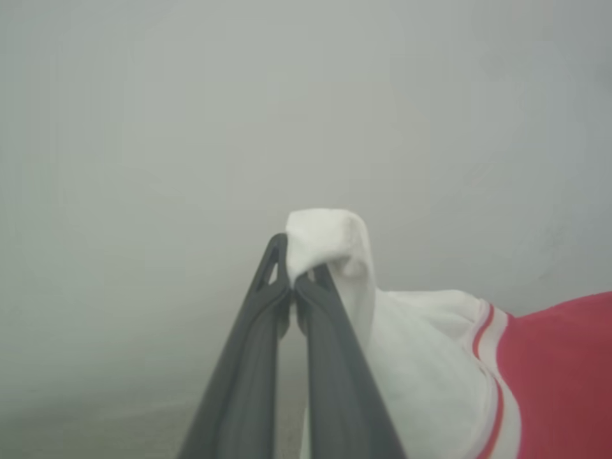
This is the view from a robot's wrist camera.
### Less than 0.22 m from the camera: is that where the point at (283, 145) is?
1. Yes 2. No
2

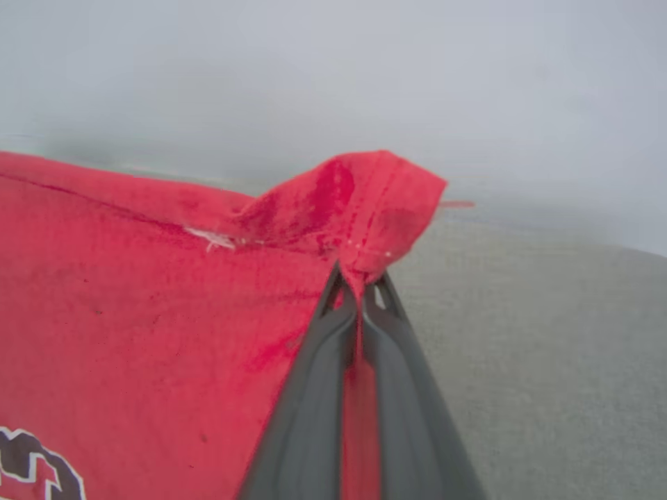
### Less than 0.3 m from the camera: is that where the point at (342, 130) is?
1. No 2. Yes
1

